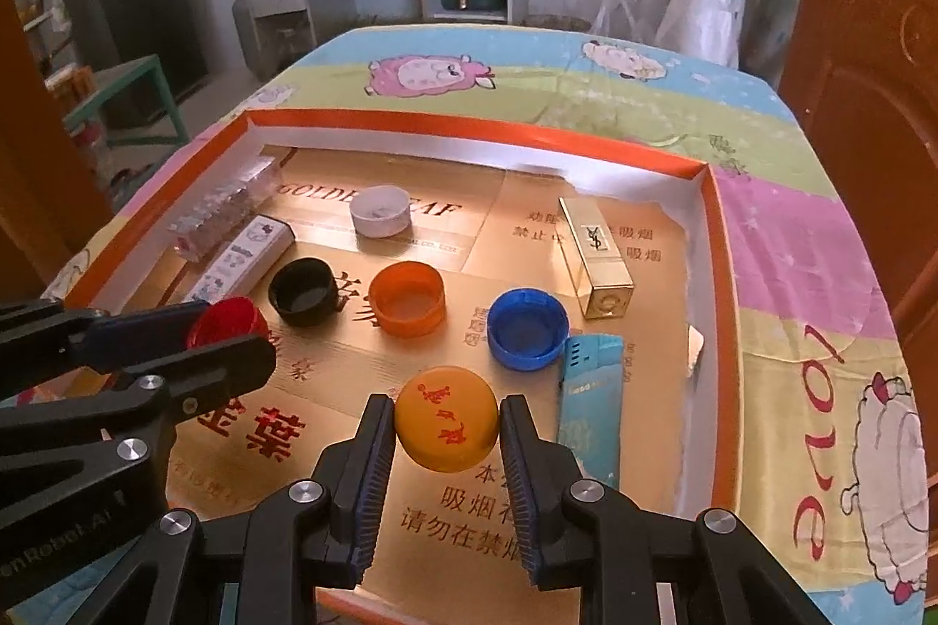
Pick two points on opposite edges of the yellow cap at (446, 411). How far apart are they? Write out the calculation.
Physical size ≈ 3.0 cm
Opposite edges: (446, 365), (446, 473)
Size in the image = 473 − 365 = 108 px
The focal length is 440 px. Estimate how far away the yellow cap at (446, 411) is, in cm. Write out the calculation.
Depth = focal length × physical size / size in the image = 440 × 3.0 / 108 = 12.2 cm
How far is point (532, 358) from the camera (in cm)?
15.2
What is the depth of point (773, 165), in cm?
25.8
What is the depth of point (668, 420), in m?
0.143
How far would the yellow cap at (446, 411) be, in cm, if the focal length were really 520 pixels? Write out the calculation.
Depth = focal length × physical size / size in the image = 520 × 3.0 / 108 = 14.4 cm
